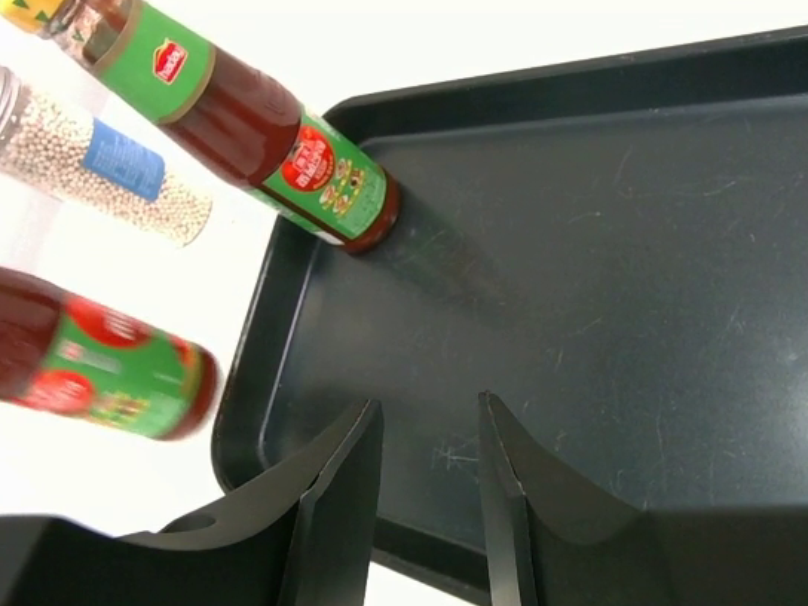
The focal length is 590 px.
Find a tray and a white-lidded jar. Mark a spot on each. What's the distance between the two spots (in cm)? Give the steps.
Tray: pixel (658, 247), depth: about 25.0 cm
White-lidded jar: pixel (37, 138), depth: about 33.8 cm
Difference across the image: about 34.0 cm
Depth difference = 33.8 - 25.0 = 8.8 cm
Straight-line distance = sqrt(difference across the image^2 + depth difference^2) = sqrt(34.0^2 + 8.8^2) = 35.1 cm
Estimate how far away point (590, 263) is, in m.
0.265
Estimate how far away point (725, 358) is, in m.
0.224
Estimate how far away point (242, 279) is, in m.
0.392
